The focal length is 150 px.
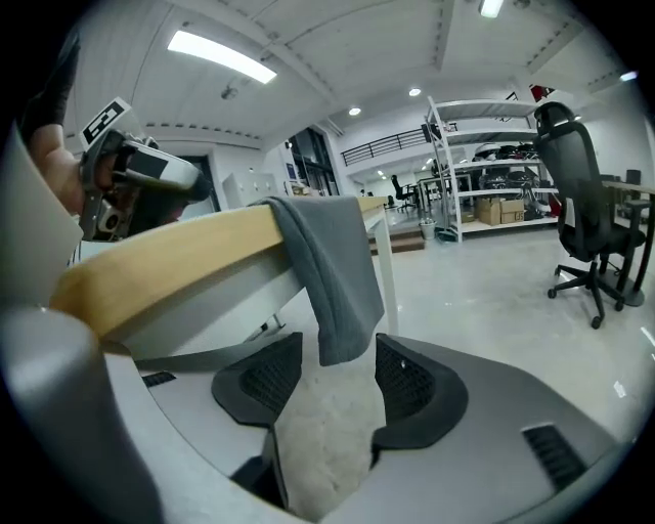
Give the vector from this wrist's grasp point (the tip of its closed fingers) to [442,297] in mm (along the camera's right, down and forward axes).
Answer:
(792, 201, 900)

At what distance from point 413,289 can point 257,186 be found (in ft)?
8.889

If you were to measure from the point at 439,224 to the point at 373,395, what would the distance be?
2.472m

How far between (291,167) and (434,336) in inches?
181.32

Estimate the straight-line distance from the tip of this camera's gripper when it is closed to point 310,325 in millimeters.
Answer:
1162

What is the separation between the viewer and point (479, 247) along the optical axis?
146.6 cm

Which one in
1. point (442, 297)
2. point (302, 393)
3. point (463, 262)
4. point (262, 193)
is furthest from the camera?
point (262, 193)

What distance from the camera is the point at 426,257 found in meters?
1.682

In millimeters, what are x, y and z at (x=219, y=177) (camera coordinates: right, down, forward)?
(-1990, -1456, 2057)

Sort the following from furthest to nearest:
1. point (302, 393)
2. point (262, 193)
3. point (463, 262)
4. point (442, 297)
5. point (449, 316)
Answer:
point (262, 193) → point (463, 262) → point (442, 297) → point (449, 316) → point (302, 393)

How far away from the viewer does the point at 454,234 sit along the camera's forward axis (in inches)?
72.54

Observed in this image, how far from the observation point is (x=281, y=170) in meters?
3.421

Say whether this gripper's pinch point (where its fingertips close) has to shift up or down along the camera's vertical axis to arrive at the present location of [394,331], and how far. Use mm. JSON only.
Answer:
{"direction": "down", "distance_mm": 304}

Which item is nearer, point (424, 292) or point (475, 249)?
point (424, 292)

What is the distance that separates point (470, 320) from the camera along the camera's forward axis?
727 mm

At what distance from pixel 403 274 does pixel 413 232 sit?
1.046 meters

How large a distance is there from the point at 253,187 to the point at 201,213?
103.5cm

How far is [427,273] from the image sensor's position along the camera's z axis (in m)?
1.369

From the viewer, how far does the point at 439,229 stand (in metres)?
2.076

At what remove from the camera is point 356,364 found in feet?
2.424

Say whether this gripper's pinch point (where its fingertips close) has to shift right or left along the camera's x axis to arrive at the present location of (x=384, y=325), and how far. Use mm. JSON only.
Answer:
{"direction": "right", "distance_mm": 320}

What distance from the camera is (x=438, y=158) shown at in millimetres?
1854

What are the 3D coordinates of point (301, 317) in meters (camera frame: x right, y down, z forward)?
(-0.310, 0.480, 1.296)

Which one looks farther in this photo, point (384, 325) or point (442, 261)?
point (442, 261)

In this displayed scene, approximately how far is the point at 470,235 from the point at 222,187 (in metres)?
3.988

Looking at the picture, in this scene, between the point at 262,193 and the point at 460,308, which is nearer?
the point at 460,308

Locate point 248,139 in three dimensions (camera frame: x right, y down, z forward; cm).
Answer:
(-182.5, -254.8, 242.6)
